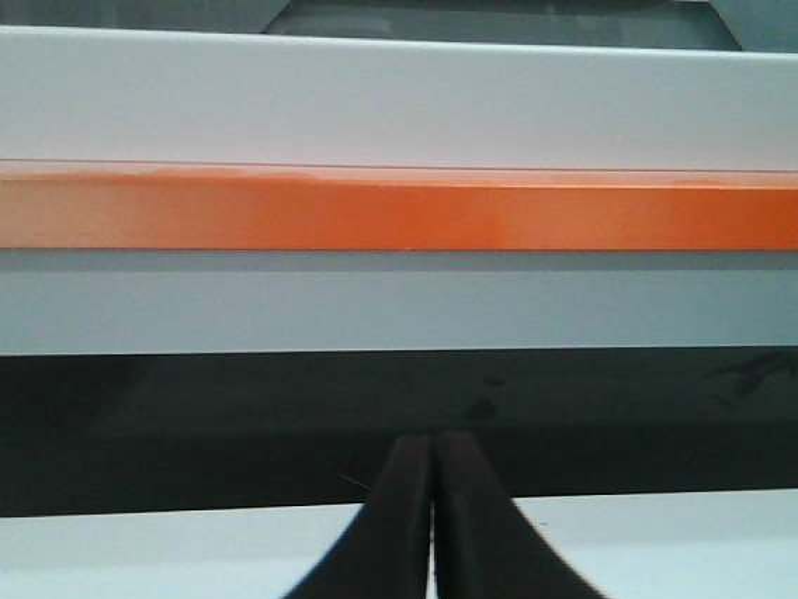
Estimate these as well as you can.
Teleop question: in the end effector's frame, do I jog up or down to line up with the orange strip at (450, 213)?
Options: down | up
up
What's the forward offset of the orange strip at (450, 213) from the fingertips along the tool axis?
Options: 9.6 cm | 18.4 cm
9.6 cm
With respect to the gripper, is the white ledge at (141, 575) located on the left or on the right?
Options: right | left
left
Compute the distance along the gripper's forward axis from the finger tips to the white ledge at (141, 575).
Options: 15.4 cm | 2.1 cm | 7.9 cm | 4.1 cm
7.9 cm
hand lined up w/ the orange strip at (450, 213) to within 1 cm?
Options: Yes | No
No
